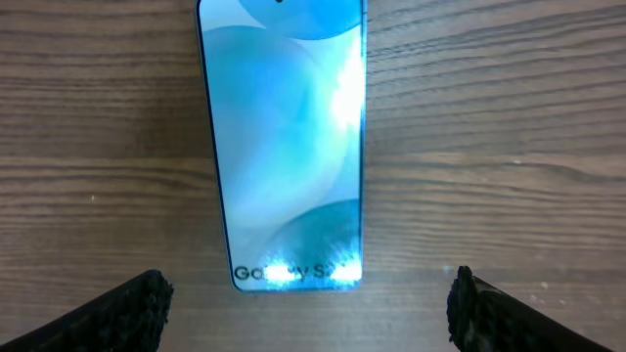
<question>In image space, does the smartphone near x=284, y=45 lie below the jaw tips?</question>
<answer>no</answer>
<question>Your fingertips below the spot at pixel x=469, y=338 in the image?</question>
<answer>no</answer>
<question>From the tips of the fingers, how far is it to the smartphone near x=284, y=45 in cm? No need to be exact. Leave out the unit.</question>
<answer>11</answer>
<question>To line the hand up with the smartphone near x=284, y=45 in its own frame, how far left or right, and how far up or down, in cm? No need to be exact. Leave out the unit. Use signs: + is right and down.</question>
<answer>[-1, -6]</answer>
